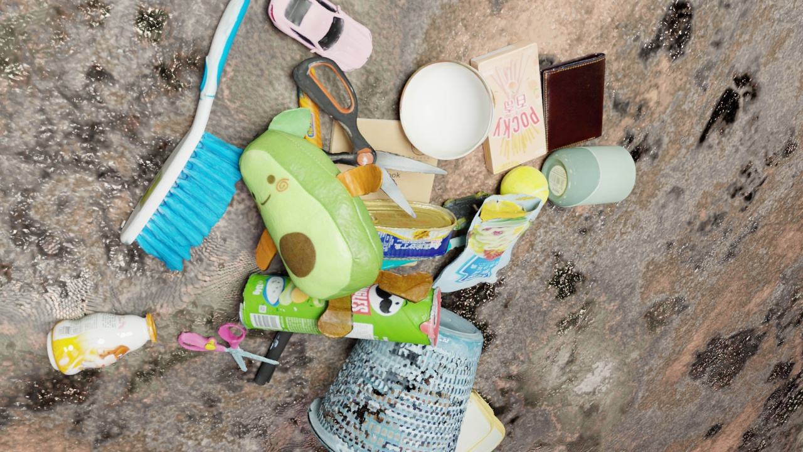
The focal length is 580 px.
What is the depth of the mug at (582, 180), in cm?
82.3
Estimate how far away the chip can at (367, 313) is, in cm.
69.5
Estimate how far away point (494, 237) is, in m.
0.781
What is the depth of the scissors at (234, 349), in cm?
74.1
